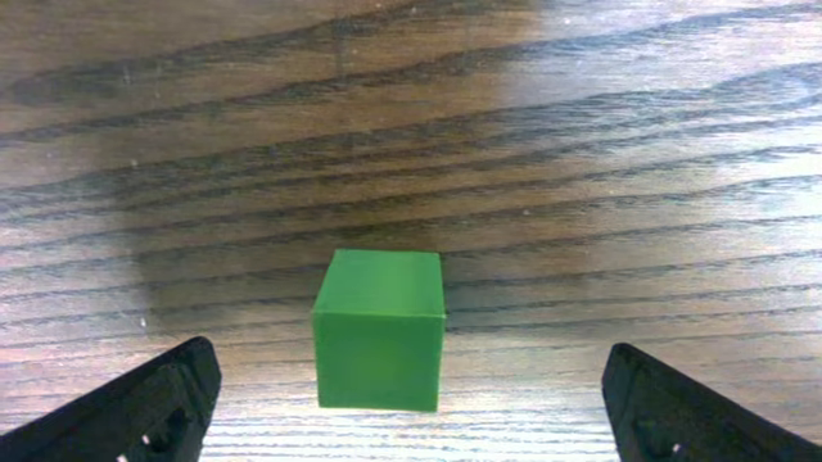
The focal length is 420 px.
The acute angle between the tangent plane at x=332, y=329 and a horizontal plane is 4°.
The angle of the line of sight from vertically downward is 24°.
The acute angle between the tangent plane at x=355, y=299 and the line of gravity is 1°.
